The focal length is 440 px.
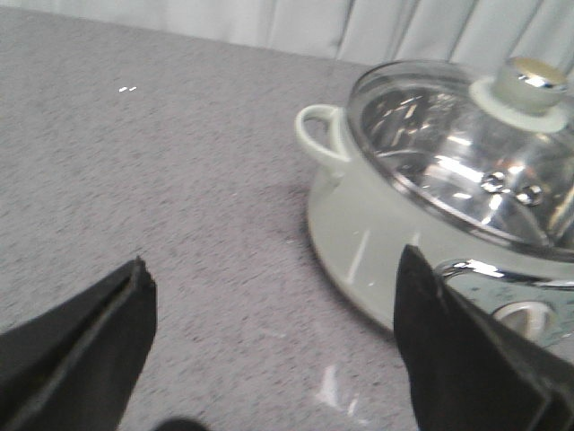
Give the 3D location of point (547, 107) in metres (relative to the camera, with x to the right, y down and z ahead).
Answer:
(0.178, -0.061, 0.305)

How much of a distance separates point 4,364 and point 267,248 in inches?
13.11

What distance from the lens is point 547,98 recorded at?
298mm

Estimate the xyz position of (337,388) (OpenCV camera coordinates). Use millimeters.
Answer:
(35, 136, 313)

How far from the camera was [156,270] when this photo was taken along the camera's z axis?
1.172 ft

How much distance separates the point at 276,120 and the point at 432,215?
327 mm

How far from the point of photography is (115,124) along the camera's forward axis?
19.29 inches

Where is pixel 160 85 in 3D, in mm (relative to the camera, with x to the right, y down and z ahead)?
(-164, -141, 568)

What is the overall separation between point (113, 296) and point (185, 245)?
0.297 m

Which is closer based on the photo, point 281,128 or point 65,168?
point 65,168

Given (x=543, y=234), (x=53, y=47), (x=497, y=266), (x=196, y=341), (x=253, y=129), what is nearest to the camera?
(x=497, y=266)

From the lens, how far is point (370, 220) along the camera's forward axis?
0.989ft

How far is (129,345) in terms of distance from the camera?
0.095 m

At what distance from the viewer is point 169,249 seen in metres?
0.376

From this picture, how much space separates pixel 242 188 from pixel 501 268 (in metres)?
0.261

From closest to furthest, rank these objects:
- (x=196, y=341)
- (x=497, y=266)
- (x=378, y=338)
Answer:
(x=497, y=266) → (x=196, y=341) → (x=378, y=338)

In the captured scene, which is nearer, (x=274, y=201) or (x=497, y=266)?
(x=497, y=266)

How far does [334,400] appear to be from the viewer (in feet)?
1.001

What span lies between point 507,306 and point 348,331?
122mm

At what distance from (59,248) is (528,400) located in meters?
0.363

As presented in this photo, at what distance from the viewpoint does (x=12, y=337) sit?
0.240 ft

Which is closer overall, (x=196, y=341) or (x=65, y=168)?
(x=196, y=341)

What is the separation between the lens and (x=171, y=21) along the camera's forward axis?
67.6cm
